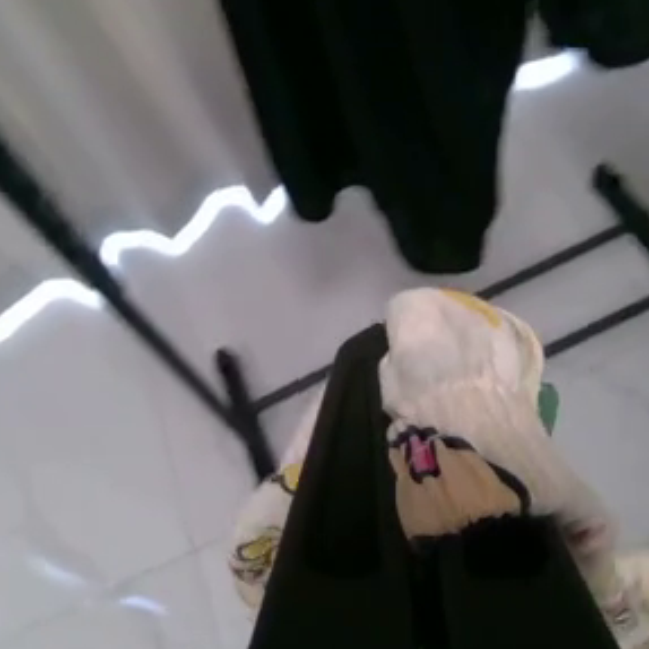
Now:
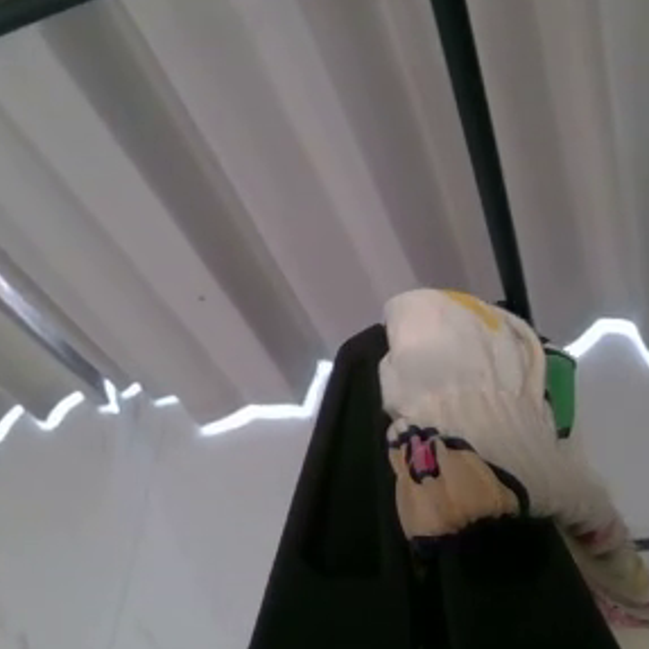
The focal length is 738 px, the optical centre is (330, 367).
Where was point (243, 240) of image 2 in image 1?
out of view
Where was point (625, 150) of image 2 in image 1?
out of view
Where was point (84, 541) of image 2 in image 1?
out of view
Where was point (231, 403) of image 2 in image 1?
out of view
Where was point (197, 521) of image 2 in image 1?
out of view
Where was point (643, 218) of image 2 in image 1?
[201, 68]
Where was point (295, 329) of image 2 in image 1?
out of view
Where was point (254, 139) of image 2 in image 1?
out of view
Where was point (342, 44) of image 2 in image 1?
out of view
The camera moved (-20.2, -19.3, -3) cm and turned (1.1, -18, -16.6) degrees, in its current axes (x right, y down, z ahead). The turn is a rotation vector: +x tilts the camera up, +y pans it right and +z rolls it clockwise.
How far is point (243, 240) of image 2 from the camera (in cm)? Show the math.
Same point in image 1: out of view, so can't triangulate
Depth ~ 127.2 cm
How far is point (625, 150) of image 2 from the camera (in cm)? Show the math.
Same point in image 1: out of view, so can't triangulate
Depth ~ 107.1 cm
